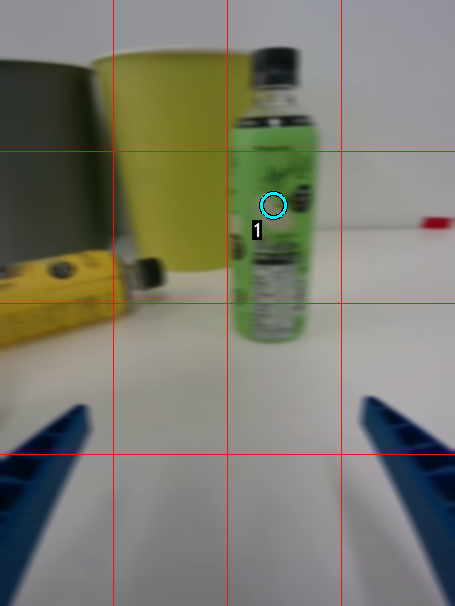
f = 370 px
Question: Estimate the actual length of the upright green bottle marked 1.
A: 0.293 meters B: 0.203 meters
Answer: B

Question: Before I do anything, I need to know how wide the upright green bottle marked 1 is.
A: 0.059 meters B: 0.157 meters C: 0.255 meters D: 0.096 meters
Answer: A

